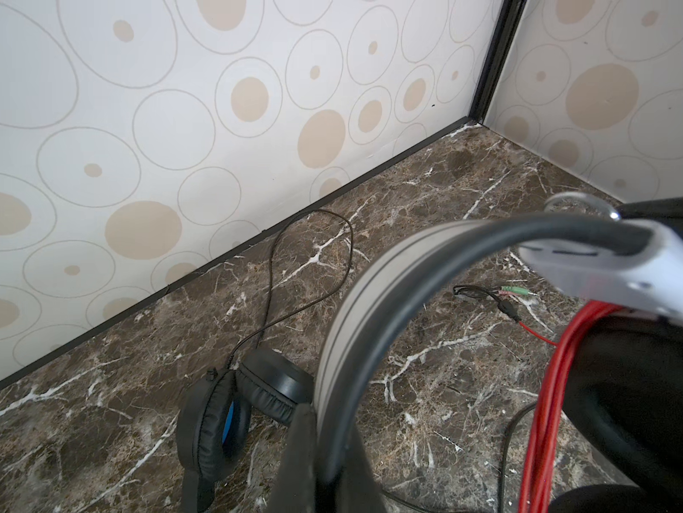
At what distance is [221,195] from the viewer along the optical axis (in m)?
0.476

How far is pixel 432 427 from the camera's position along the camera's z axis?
14.15 inches

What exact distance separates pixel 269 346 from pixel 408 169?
42.9cm

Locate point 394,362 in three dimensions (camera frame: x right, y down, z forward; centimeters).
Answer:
(7.1, 13.7, 40.3)

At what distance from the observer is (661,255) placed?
7.8 centimetres

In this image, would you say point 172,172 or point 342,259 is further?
point 342,259

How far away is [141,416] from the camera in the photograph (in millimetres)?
376

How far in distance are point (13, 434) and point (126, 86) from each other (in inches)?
18.44

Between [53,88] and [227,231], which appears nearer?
[53,88]

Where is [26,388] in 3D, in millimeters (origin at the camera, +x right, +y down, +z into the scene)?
(-477, 187, 400)

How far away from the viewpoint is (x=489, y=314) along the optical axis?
0.436m

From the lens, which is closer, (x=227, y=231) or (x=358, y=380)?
(x=358, y=380)

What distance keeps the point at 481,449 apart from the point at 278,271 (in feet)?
1.186

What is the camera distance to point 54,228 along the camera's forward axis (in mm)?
353

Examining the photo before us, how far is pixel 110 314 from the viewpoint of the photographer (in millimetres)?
477

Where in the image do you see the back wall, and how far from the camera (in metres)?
(245, 193), 0.500 metres

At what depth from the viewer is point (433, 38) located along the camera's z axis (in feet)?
1.749

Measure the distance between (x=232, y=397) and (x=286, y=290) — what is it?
0.191m
